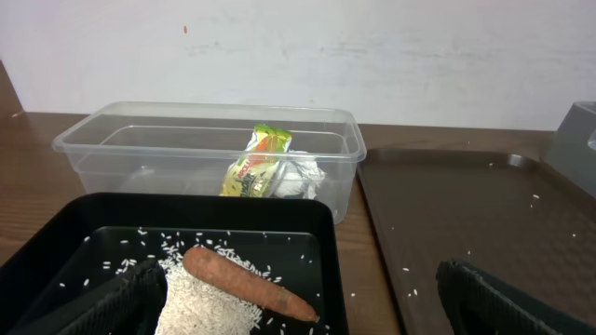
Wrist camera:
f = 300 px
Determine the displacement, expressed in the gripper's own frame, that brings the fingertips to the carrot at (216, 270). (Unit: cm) 7.2 left; 12.2 down; 12.4 forward
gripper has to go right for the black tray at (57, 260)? No
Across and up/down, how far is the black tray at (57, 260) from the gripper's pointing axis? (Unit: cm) 22.8 left; 12.9 down
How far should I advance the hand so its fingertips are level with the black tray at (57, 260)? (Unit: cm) 14.3
